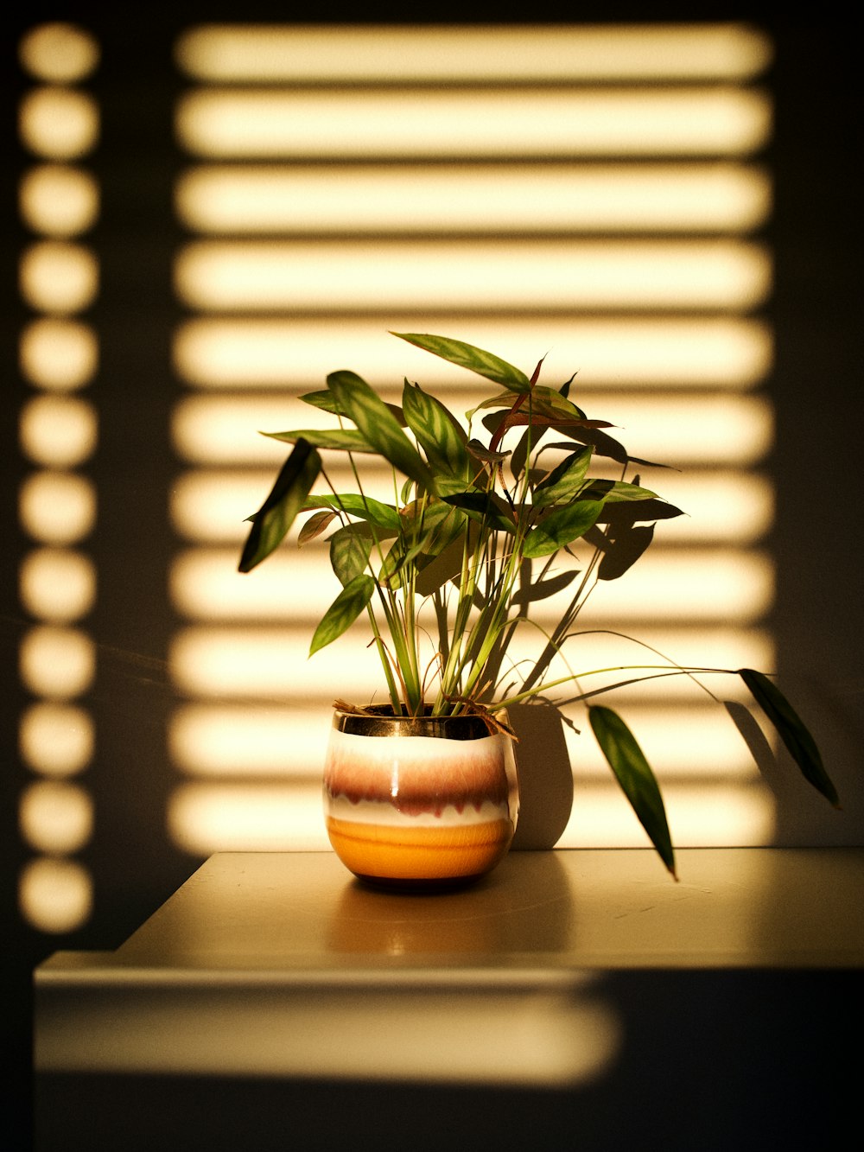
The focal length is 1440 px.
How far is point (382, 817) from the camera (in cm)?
97.8
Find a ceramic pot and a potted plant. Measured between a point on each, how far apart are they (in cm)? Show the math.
Ceramic pot: pixel (418, 798), depth ≈ 97.3 cm
Potted plant: pixel (470, 605), depth ≈ 106.1 cm
Offset in the image plane ≈ 13.4 cm
Depth offset = 106.1 - 97.3 = 8.8 cm
Straight-line distance = sqrt(offset in the image plane^2 + depth offset^2) = sqrt(13.4^2 + 8.8^2) = 16.0 cm
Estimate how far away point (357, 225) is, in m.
1.167
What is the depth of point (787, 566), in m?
1.169
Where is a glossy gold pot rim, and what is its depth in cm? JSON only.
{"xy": [414, 725], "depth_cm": 98.8}
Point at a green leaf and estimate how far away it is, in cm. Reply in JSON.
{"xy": [634, 778], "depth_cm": 86.3}
